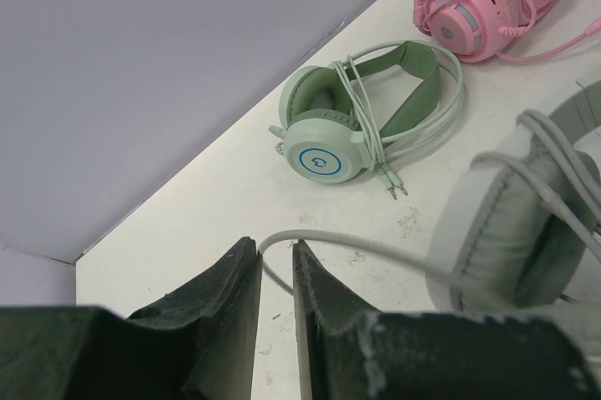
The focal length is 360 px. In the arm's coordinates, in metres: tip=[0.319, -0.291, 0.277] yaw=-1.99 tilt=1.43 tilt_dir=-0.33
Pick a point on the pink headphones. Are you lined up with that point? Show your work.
Pink headphones: at (473, 27)
Spot straight below the gripper: (422, 339)
Error right in the image ≈ 0.121 m
Error up in the image ≈ 0.289 m
Image right, in the arm's axes = (cos(yaw), sin(yaw)) = (cos(-1.99), sin(-1.99)) = (-0.407, -0.913)
Image up, in the arm's axes = (-sin(yaw), cos(yaw)) = (0.913, -0.407)
Move = error right × image right + error up × image up = 0.121 × (-0.407, -0.913) + 0.289 × (0.913, -0.407) = (0.215, -0.228) m
Target = tip + move = (0.319, -0.291) + (0.215, -0.228) = (0.534, -0.519) m
Length of the move = √(0.215² + (-0.228)²) = 0.313 m
Lined up (within 0.02 m)? 0.313 ≥ 0.02, so no
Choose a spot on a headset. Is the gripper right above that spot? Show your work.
Headset: at (333, 143)
Spot straight below the gripper: (422, 339)
Error right in the image ≈ -0.044 m
Error up in the image ≈ 0.196 m
Image right, in the arm's axes = (cos(yaw), sin(yaw)) = (cos(-1.99), sin(-1.99)) = (-0.407, -0.913)
Image up, in the arm's axes = (-sin(yaw), cos(yaw)) = (0.913, -0.407)
Move = error right × image right + error up × image up = -0.044 × (-0.407, -0.913) + 0.196 × (0.913, -0.407) = (0.197, -0.040) m
Target = tip + move = (0.319, -0.291) + (0.197, -0.040) = (0.516, -0.331) m
Length of the move = √(0.197² + (-0.040)²) = 0.201 m
Lined up (within 0.02 m)? 0.201 ≥ 0.02, so no
